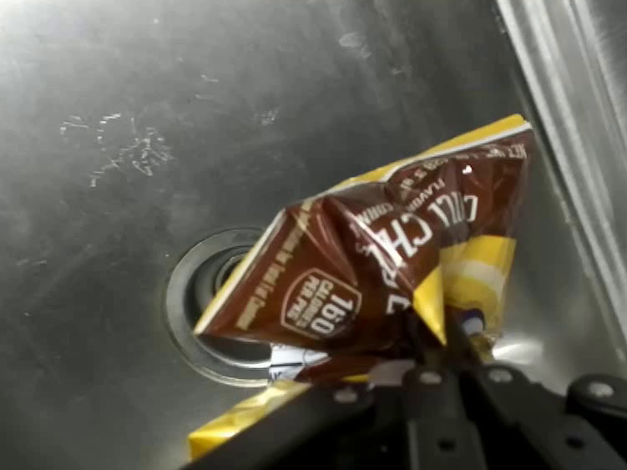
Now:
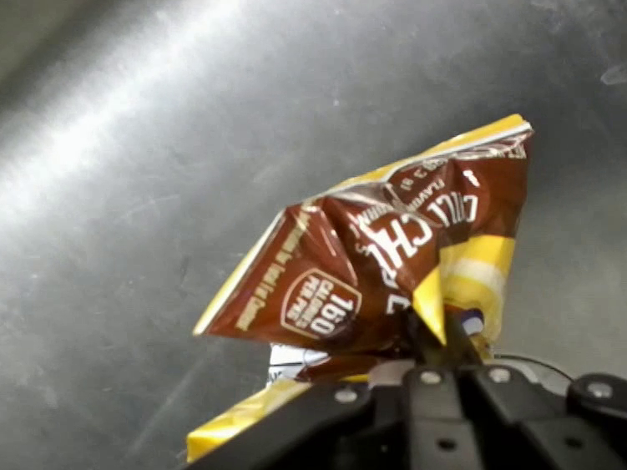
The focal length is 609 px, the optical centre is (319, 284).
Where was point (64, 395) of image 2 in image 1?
out of view
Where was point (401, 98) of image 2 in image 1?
[202, 25]
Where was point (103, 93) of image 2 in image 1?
out of view
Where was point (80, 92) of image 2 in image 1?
out of view
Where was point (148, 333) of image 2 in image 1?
[4, 164]
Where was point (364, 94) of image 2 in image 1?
[177, 17]
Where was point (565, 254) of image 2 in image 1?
[312, 161]
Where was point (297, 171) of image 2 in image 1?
[125, 63]
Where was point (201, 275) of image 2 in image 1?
[48, 127]
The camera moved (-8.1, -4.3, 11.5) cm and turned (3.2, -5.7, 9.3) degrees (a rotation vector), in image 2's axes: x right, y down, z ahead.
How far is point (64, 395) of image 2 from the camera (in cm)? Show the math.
Match in image 1: out of view, so can't triangulate
Estimated depth: about 26.6 cm
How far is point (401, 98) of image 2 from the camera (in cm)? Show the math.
Match in image 1: (202, 25)
Lens distortion: small
With the camera's turn undone = (202, 25) rotated by (-3.2, 5.7, -9.3) degrees = (229, 85)
Disparity in x = 229 - 401 = -172 px
Pixels from centre = 229 - 319 = -90 px
Depth = (focal length * move right - pixels from centre * move ahead) / disparity = (609 * (-8.1) - (-90) * 11.5) / (-172) = (-4932.9 - (-1035)) / (-172) = -3897.9 / (-172) = 22.7 cm
